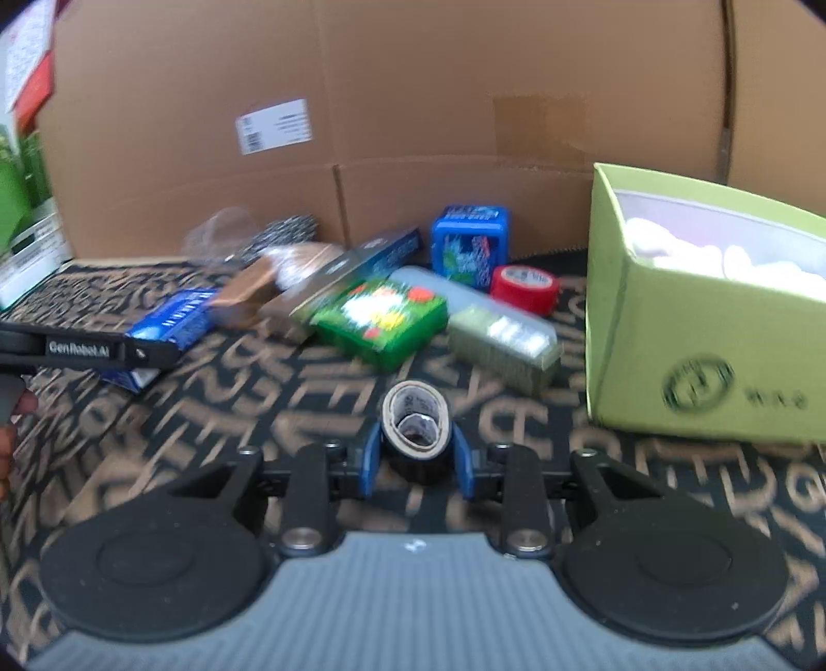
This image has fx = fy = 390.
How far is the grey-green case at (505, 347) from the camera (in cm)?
21.0
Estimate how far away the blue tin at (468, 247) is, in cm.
27.6
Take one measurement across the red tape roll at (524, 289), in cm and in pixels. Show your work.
Actual size ≈ 4.7 cm
Edge pixels: (491, 277), (558, 298)
Size in the image = √((558 - 491)² + (298 - 277)²) = 70 px
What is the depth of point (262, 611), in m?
0.039
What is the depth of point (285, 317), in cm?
23.2
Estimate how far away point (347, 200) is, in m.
0.328
